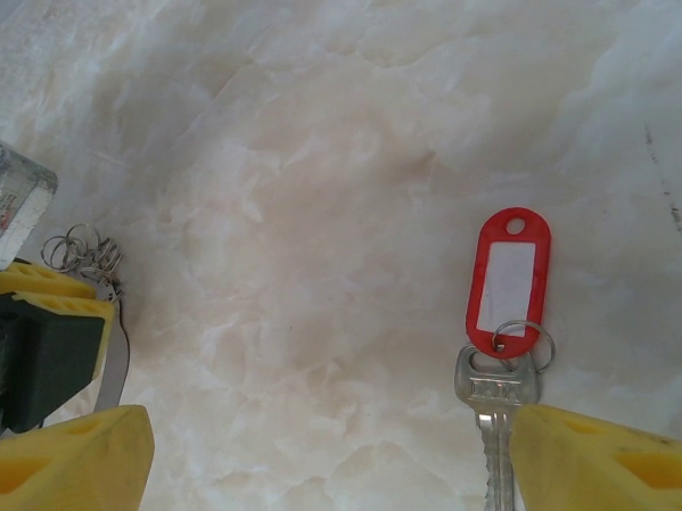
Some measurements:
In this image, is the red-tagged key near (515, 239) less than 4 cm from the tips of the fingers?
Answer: Nope
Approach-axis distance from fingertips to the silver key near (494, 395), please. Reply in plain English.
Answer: The silver key near (494, 395) is 3.7 cm ahead.
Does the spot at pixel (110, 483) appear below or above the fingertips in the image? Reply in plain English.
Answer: In the image, the spot at pixel (110, 483) is below the fingertips.
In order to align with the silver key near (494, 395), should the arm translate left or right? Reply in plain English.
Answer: Right, judging by the image.
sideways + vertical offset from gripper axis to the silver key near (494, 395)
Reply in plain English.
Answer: It's 5.1 cm to the right and 2.6 cm down in the gripper's frame.
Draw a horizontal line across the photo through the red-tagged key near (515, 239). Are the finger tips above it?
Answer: Nope.
